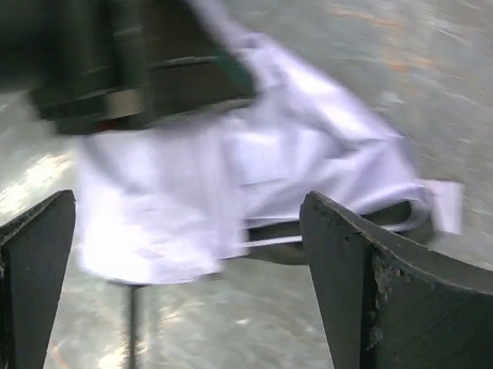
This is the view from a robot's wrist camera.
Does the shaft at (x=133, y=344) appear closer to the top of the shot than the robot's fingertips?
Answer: No.
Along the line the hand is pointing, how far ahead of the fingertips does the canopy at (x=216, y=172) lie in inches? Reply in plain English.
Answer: Roughly 1.5in ahead of the tips.
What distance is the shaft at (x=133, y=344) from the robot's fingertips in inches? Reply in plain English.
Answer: The shaft at (x=133, y=344) is 6.2in away.
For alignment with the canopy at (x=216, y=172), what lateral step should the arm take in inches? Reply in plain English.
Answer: Approximately 0.5in right.
